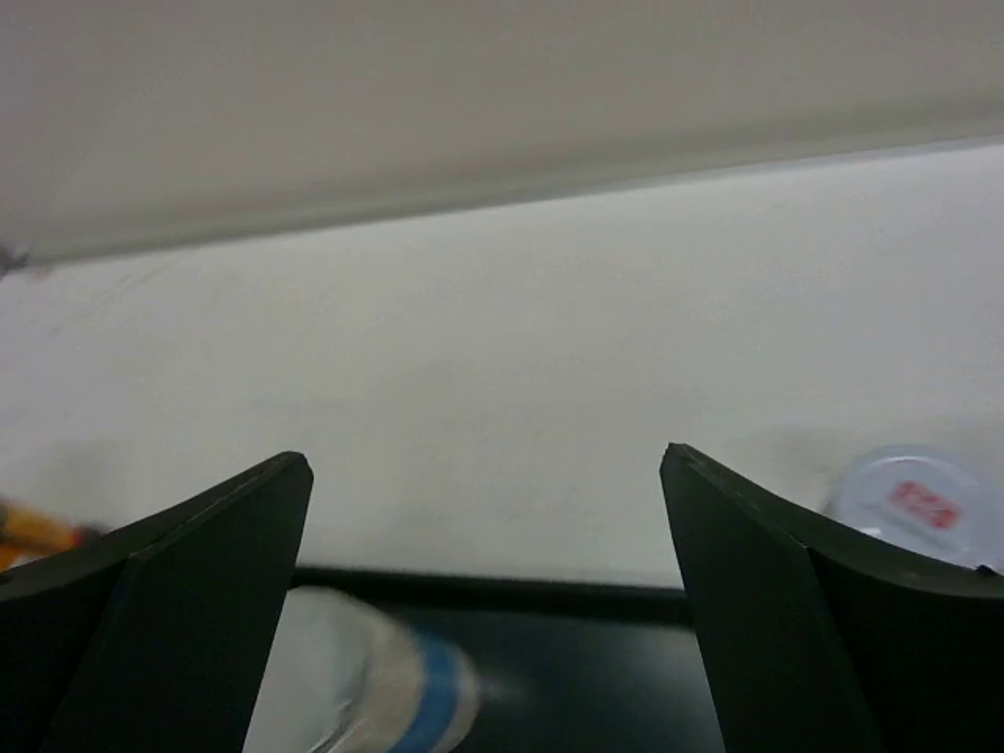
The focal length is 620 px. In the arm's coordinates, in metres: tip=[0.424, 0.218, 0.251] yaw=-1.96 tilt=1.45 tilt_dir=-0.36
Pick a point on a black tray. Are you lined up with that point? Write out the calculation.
Black tray: pixel (587, 667)
Where the gripper would land if lowered vertically: (602, 637)
Offset right in the image ≈ -0.010 m
Offset up in the image ≈ -0.015 m
Image right, in the arm's axes = (cos(yaw), sin(yaw)) = (cos(-1.96), sin(-1.96)) = (-0.379, -0.925)
Image up, in the arm's axes = (-sin(yaw), cos(yaw)) = (0.925, -0.379)
Move = offset right * image right + offset up * image up = -0.010 * (-0.379, -0.925) + (-0.015) * (0.925, -0.379) = (-0.010, 0.015) m
New position = tip + move = (0.424, 0.218) + (-0.010, 0.015) = (0.414, 0.233) m
Length of the move = sqrt((-0.010)^2 + 0.015^2) = 0.018 m
Lined up (within 0.02 m)? 0.018 < 0.02, so yes
